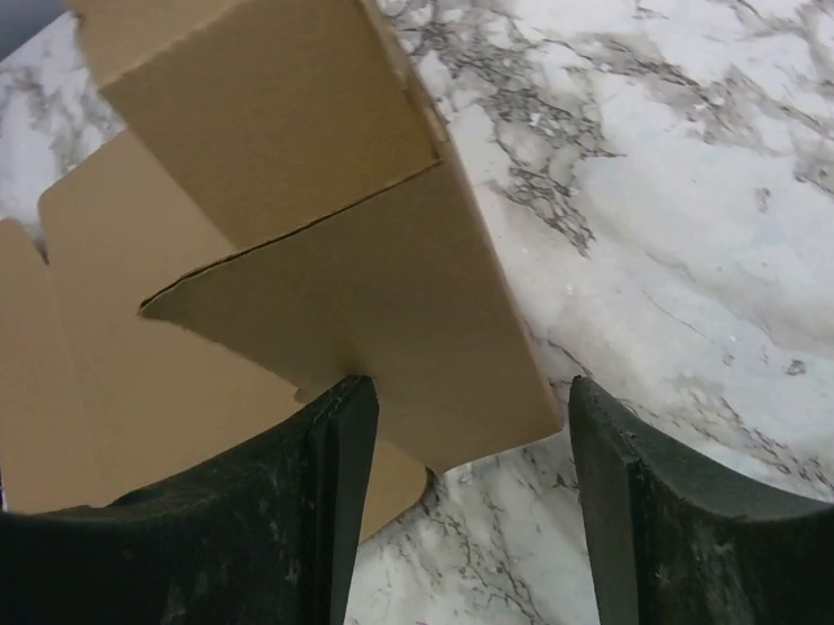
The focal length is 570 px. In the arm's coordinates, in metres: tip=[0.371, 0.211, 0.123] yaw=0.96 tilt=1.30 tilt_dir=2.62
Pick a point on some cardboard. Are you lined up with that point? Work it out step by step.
Cardboard: at (124, 397)
Spot straight below the gripper: (534, 437)
Gap right in the image ≈ -0.260 m
Gap up in the image ≈ 0.049 m
Image right, in the arm's axes = (cos(yaw), sin(yaw)) = (cos(0.96), sin(0.96)) = (0.574, 0.819)
Image up, in the arm's axes = (-sin(yaw), cos(yaw)) = (-0.819, 0.574)
Move = gap right × image right + gap up × image up = -0.260 × (0.574, 0.819) + 0.049 × (-0.819, 0.574) = (-0.189, -0.185) m
New position = tip + move = (0.371, 0.211) + (-0.189, -0.185) = (0.182, 0.026) m
Length of the move = √((-0.189)² + (-0.185)²) = 0.264 m
Lined up (within 0.02 m)? 0.264 ≥ 0.02, so no
